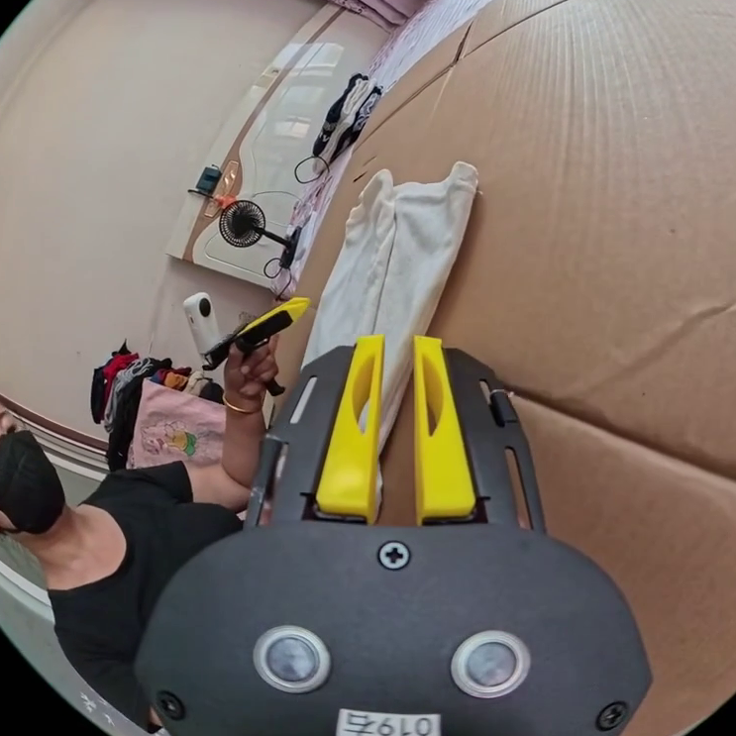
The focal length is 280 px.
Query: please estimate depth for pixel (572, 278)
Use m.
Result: Estimated at 0.162 meters.
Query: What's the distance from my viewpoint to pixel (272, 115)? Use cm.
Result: That's 146.7 centimeters.
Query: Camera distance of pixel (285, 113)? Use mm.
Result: 1482 millimeters, roughly.
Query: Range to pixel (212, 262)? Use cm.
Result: Close to 166.3 centimeters.
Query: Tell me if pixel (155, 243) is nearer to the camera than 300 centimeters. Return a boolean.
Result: true
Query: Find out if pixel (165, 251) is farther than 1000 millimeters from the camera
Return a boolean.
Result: true
